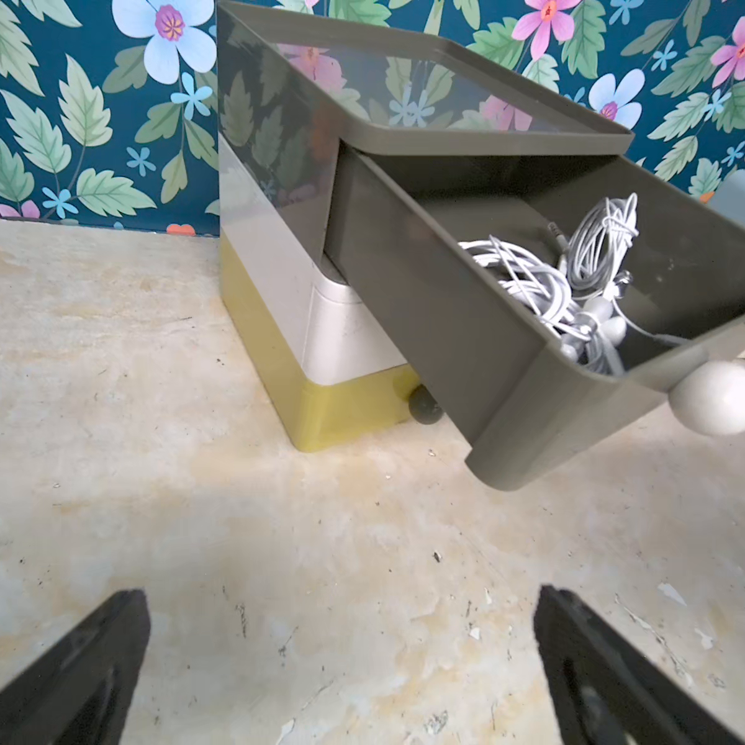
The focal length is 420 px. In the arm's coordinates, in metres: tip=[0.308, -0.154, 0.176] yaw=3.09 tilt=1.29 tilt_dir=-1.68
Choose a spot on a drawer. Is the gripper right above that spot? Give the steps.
Drawer: at (528, 407)
Where the gripper would land: (280, 738)
Error right in the picture ≈ 0.053 m
Error up in the picture ≈ 0.053 m
Picture right, in the arm's axes = (cos(yaw), sin(yaw)) = (cos(3.09), sin(3.09)) = (-0.999, 0.052)
Picture up, in the arm's axes = (-sin(yaw), cos(yaw)) = (-0.052, -0.999)
Move = error right * picture right + error up * picture up = 0.053 * (-0.999, 0.052) + 0.053 * (-0.052, -0.999) = (-0.056, -0.050) m
Goal = tip + move = (0.308, -0.154) + (-0.056, -0.050) = (0.252, -0.204) m
Distance to move = sqrt((-0.056)^2 + (-0.050)^2) = 0.075 m
Lined up (within 0.02 m)? 0.075 >= 0.02, so no
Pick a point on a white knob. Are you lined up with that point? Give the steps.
White knob: at (719, 399)
Where the gripper would land: (280, 738)
Error right in the picture ≈ 0.140 m
Error up in the picture ≈ 0.073 m
Picture right, in the arm's axes = (cos(yaw), sin(yaw)) = (cos(3.09), sin(3.09)) = (-0.999, 0.052)
Picture up, in the arm's axes = (-sin(yaw), cos(yaw)) = (-0.052, -0.999)
Move = error right * picture right + error up * picture up = 0.140 * (-0.999, 0.052) + 0.073 * (-0.052, -0.999) = (-0.144, -0.066) m
Goal = tip + move = (0.308, -0.154) + (-0.144, -0.066) = (0.164, -0.220) m
Distance to move = sqrt((-0.144)^2 + (-0.066)^2) = 0.158 m
Lined up (within 0.02 m)? 0.158 >= 0.02, so no
